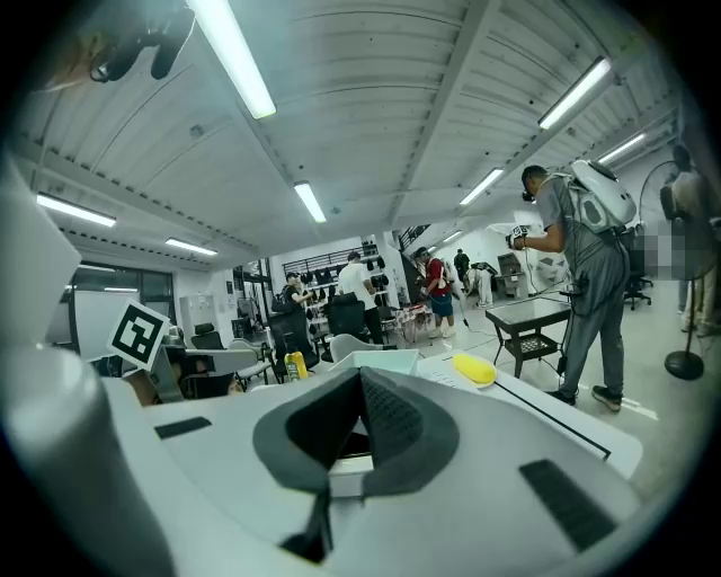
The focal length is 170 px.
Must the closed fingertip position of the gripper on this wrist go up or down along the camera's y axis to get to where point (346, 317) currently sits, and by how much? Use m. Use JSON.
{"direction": "down", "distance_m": 0.365}

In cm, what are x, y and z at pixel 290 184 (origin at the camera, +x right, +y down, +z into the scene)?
(-94.4, -137.4, 201.0)

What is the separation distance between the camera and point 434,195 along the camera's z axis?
3188mm

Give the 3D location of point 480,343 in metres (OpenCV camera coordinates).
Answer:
(1.623, 0.773, 1.955)

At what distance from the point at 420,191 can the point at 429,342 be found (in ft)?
8.713

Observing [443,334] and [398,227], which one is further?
[398,227]

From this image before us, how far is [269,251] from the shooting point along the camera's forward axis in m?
4.139

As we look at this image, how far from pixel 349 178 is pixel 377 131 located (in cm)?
90.6

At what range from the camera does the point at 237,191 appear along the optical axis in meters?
1.930

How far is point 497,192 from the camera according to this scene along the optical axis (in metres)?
2.880

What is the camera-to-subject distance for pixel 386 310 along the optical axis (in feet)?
11.127

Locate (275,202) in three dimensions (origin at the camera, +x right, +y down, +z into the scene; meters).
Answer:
(-1.397, -1.383, 2.486)

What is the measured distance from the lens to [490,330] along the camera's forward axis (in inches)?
86.45

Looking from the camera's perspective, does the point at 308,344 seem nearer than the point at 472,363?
No

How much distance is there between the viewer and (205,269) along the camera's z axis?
361.1 centimetres

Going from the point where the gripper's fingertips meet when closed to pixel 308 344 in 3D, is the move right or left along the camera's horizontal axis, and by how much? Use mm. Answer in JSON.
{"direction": "left", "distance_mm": 647}

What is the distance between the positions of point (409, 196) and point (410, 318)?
2.404m

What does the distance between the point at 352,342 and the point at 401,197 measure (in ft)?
9.457

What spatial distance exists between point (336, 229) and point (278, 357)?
3.269 m

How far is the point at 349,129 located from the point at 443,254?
424.7 centimetres

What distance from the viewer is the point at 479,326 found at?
251.2 centimetres

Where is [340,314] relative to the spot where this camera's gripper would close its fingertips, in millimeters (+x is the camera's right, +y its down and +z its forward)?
(-253, 341, 2167)

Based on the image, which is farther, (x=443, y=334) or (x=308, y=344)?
(x=443, y=334)

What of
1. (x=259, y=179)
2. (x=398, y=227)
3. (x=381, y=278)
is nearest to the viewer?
(x=259, y=179)

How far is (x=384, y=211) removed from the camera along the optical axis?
3.720 m

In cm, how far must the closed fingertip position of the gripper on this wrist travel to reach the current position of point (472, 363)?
41.8

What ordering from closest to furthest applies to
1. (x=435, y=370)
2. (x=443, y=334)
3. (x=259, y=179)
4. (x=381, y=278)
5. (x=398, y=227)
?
(x=435, y=370) → (x=259, y=179) → (x=443, y=334) → (x=381, y=278) → (x=398, y=227)
